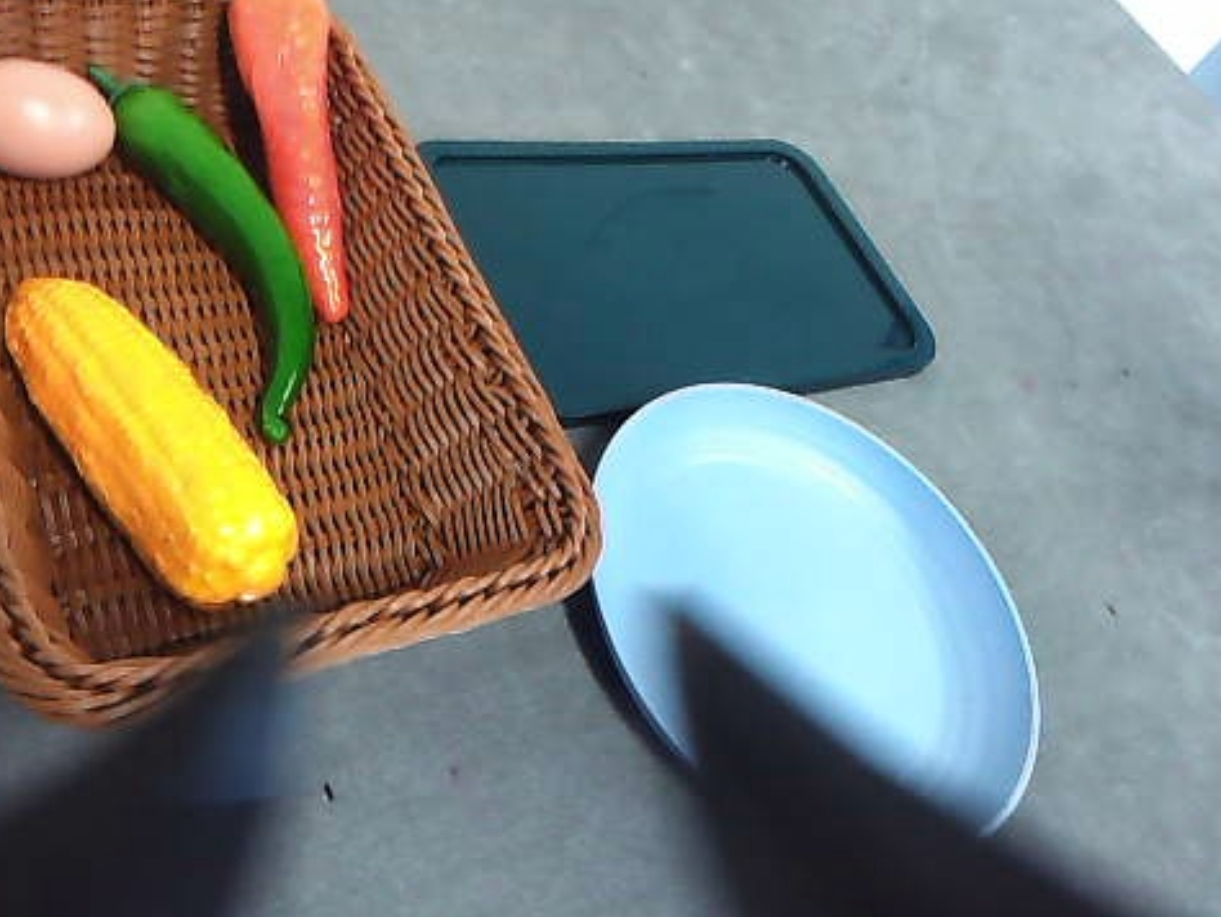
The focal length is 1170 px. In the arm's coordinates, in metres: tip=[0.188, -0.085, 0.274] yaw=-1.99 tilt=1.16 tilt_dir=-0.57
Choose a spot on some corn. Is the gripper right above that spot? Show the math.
Corn: at (148, 439)
Spot straight below the gripper: below the picture
Gap right in the picture ~ -0.043 m
Gap up in the picture ~ 0.163 m
Picture right, in the arm's axes = (cos(yaw), sin(yaw)) = (cos(-1.99), sin(-1.99)) = (-0.407, -0.913)
Picture up, in the arm's axes = (-sin(yaw), cos(yaw)) = (0.913, -0.407)
Move = gap right * picture right + gap up * picture up = -0.043 * (-0.407, -0.913) + 0.163 * (0.913, -0.407) = (0.166, -0.027) m
New position = tip + move = (0.188, -0.085) + (0.166, -0.027) = (0.354, -0.112) m
Distance to move = sqrt(0.166**2 + (-0.027)**2) = 0.168 m
Lined up (within 0.02 m)? 0.168 >= 0.02, so no
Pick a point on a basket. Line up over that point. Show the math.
Basket: at (488, 495)
Spot straight below the gripper: below the picture
Gap right in the picture ~ 0.075 m
Gap up in the picture ~ 0.188 m
Picture right, in the arm's axes = (cos(yaw), sin(yaw)) = (cos(-1.99), sin(-1.99)) = (-0.407, -0.913)
Picture up, in the arm's axes = (-sin(yaw), cos(yaw)) = (0.913, -0.407)
Move = gap right * picture right + gap up * picture up = 0.075 * (-0.407, -0.913) + 0.188 * (0.913, -0.407) = (0.141, -0.145) m
New position = tip + move = (0.188, -0.085) + (0.141, -0.145) = (0.329, -0.230) m
Distance to move = sqrt(0.141**2 + (-0.145)**2) = 0.202 m
Lined up before moving (within 0.02 m)? 0.202 >= 0.02, so no
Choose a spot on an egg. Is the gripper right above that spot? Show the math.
Egg: at (34, 122)
Spot straight below the gripper: below the picture
Gap right in the picture ~ -0.110 m
Gap up in the picture ~ 0.299 m
Picture right, in the arm's axes = (cos(yaw), sin(yaw)) = (cos(-1.99), sin(-1.99)) = (-0.407, -0.913)
Picture up, in the arm's axes = (-sin(yaw), cos(yaw)) = (0.913, -0.407)
Move = gap right * picture right + gap up * picture up = -0.110 * (-0.407, -0.913) + 0.299 * (0.913, -0.407) = (0.318, -0.021) m
New position = tip + move = (0.188, -0.085) + (0.318, -0.021) = (0.506, -0.106) m
Distance to move = sqrt(0.318**2 + (-0.021)**2) = 0.319 m
Lined up (within 0.02 m)? 0.319 >= 0.02, so no
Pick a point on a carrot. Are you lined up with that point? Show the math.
Carrot: at (294, 137)
Spot straight below the gripper: below the picture
Gap right in the picture ~ -0.016 m
Gap up in the picture ~ 0.321 m
Picture right, in the arm's axes = (cos(yaw), sin(yaw)) = (cos(-1.99), sin(-1.99)) = (-0.407, -0.913)
Picture up, in the arm's axes = (-sin(yaw), cos(yaw)) = (0.913, -0.407)
Move = gap right * picture right + gap up * picture up = -0.016 * (-0.407, -0.913) + 0.321 * (0.913, -0.407) = (0.300, -0.116) m
New position = tip + move = (0.188, -0.085) + (0.300, -0.116) = (0.488, -0.201) m
Distance to move = sqrt(0.300**2 + (-0.116)**2) = 0.322 m
Lined up (within 0.02 m)? 0.322 >= 0.02, so no
